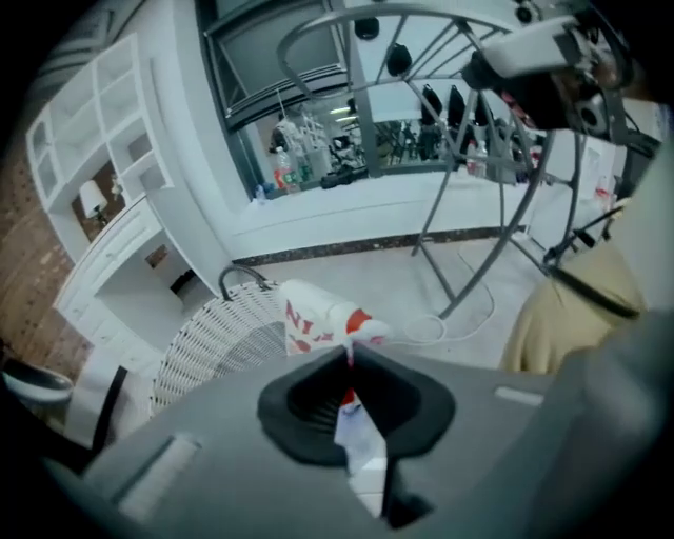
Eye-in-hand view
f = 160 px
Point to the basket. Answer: x=205, y=348
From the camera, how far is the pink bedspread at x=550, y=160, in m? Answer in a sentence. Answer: I can't tell, because I don't see any pink bedspread.
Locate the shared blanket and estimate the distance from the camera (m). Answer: This photo doesn't show any shared blanket.
